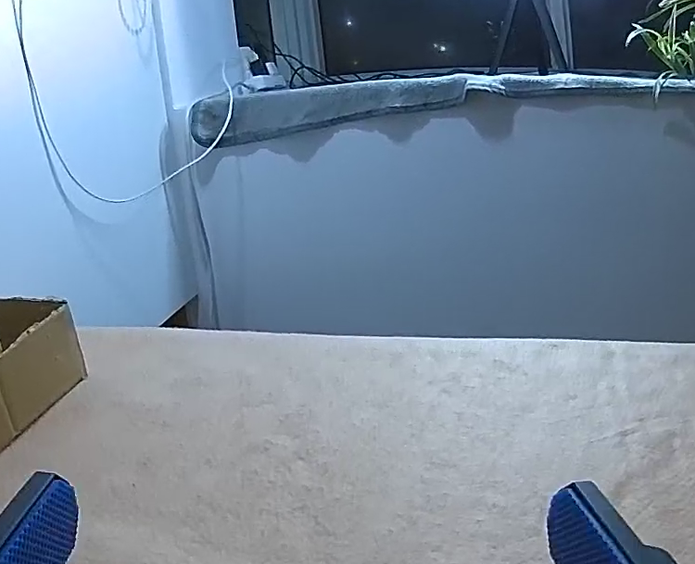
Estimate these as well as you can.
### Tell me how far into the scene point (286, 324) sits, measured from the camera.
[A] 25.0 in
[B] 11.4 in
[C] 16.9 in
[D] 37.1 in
[D] 37.1 in

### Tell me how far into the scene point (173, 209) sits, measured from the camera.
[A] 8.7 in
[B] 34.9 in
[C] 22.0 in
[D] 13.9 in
[B] 34.9 in

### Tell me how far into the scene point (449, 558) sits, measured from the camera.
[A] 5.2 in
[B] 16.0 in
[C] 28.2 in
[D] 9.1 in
[D] 9.1 in

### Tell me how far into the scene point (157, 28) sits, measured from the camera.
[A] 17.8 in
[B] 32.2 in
[B] 32.2 in

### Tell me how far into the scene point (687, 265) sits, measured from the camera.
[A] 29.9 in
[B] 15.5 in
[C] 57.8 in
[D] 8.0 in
[A] 29.9 in

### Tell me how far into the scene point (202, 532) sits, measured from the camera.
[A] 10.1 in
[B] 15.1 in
[A] 10.1 in

